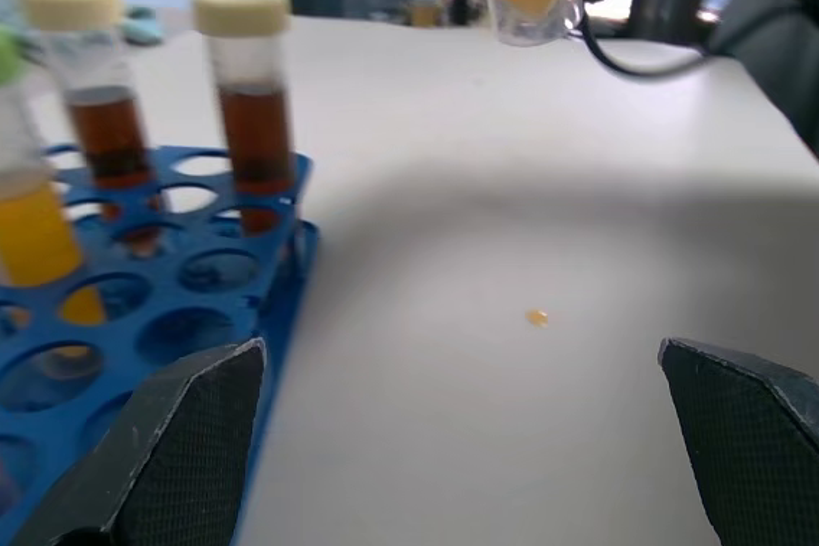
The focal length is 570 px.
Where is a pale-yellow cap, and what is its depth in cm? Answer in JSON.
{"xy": [228, 10], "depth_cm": 19.5}
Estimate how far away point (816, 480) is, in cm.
6.3
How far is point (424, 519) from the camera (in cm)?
16.7
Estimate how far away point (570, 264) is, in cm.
27.8
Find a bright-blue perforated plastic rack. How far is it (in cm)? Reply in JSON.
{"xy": [183, 317], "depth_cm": 17.7}
